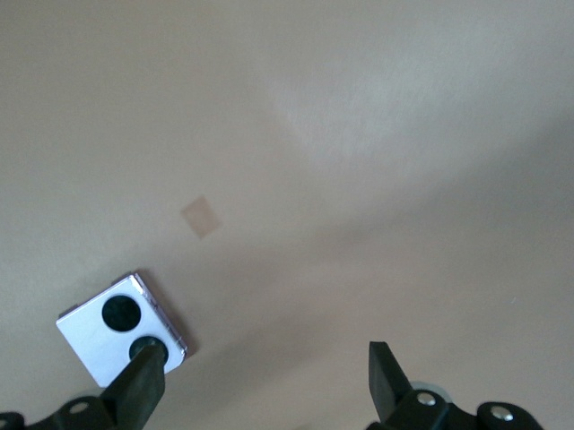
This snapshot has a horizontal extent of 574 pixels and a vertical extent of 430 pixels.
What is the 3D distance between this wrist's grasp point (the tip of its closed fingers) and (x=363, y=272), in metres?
0.15

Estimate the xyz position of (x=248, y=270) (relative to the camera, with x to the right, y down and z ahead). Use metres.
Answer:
(-0.035, 0.043, 0.295)

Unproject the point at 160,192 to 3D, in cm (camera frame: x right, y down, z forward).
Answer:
(-10.7, -2.2, 28.7)

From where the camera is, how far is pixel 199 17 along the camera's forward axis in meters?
0.28

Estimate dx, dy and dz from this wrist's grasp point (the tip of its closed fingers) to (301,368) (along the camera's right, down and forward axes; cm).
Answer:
(2.1, 6.9, 13.9)

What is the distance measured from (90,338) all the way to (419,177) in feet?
0.99

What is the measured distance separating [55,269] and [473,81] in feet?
1.26

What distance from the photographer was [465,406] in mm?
312

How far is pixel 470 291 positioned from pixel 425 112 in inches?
6.31

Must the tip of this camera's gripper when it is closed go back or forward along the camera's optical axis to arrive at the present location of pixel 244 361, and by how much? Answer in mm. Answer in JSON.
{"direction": "forward", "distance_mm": 137}

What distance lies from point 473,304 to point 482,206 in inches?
3.40

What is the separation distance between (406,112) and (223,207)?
0.17m

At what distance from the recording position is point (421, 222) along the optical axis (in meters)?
0.30

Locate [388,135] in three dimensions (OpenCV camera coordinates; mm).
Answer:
(83, -70, 290)

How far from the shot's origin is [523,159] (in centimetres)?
29.6

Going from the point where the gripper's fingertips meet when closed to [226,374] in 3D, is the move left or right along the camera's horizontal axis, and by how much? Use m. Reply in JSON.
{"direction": "left", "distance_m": 0.045}

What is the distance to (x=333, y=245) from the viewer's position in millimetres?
296

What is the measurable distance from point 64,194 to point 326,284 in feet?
0.76

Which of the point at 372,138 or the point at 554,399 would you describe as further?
the point at 554,399

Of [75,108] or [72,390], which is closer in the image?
[75,108]

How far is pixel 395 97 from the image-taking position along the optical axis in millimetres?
287

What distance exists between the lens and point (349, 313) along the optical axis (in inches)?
11.85

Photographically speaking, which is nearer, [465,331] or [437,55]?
[437,55]

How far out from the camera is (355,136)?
28.9 cm

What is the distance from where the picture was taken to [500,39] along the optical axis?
287 mm
